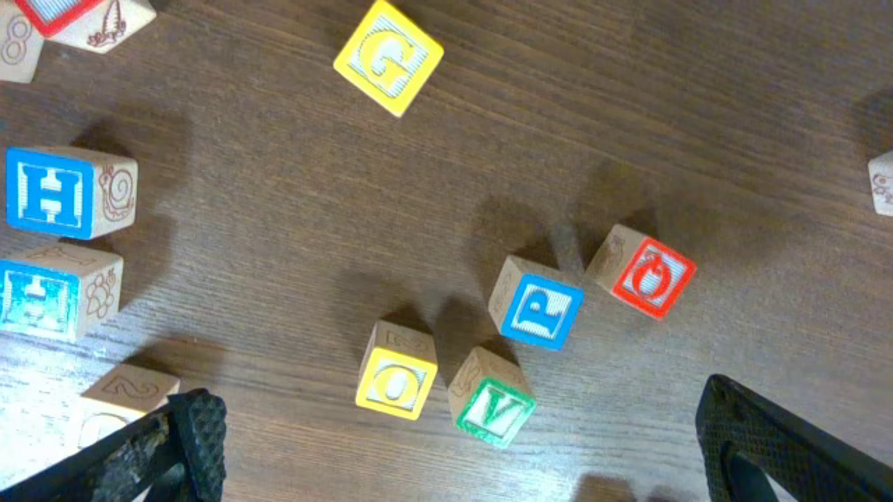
So if I just push forward from here, do I pass within 0.03 m of the cube at (388, 57)?
Options: No | Yes
No
